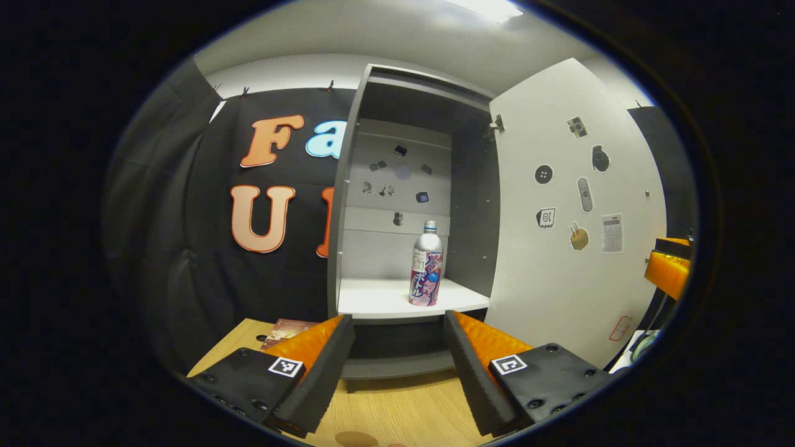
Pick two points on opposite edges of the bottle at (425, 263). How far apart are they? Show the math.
Actual size ≈ 6.4 cm
Endpoints: (412, 262), (442, 265)
Size in pixels = √((442 - 412)² + (265 - 262)²) = 30 px
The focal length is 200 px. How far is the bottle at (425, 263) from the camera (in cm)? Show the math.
Distance = focal length × actual size / size in pixels = 200 × 6.4 / 30 = 42.7 cm
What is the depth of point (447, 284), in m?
0.567
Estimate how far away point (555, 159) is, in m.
0.254
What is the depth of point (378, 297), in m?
0.424
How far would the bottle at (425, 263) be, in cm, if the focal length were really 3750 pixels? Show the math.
Distance = focal length × actual size / size in pixels = 3750 × 6.4 / 30 = 800.0 cm
